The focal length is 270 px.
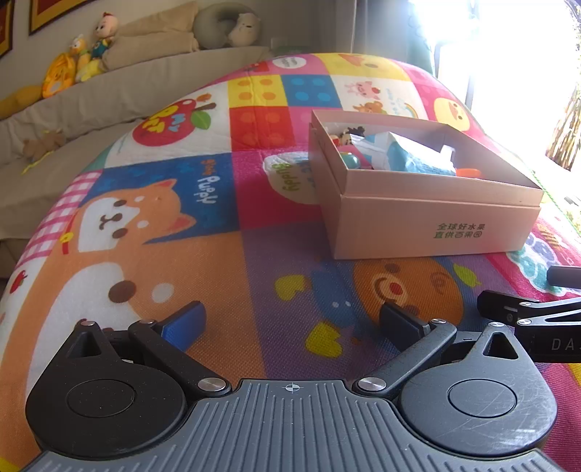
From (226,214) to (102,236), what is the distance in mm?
127

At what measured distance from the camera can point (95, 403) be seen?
4.3 cm

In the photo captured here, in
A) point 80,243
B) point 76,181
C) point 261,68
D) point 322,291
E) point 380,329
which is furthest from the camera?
point 261,68

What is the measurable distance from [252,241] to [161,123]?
31.3 cm

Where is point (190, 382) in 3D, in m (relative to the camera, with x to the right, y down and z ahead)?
(-0.027, 0.038, 0.061)

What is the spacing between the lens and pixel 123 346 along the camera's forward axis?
84 mm

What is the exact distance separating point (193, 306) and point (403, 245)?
0.481 feet

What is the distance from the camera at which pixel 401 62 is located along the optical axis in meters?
0.56

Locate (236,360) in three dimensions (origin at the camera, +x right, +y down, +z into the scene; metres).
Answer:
(-0.029, 0.065, 0.133)

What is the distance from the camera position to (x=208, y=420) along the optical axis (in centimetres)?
4.8

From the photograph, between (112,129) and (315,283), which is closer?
(315,283)

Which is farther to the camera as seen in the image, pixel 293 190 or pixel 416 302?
pixel 293 190

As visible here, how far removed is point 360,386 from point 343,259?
5.45 inches

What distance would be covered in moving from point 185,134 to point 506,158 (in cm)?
66.8

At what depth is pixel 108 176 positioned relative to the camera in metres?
0.32

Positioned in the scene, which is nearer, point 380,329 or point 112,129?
point 380,329

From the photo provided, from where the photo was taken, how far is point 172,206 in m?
0.26

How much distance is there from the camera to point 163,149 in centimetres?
35.8

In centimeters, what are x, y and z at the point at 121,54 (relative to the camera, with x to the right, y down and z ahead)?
(-78.1, -84.9, 84.3)

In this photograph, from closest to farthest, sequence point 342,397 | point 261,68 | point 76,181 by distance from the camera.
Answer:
point 342,397
point 76,181
point 261,68

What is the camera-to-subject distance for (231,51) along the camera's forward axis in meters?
0.94

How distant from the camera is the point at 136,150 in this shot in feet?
1.15

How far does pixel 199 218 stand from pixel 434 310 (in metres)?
0.21
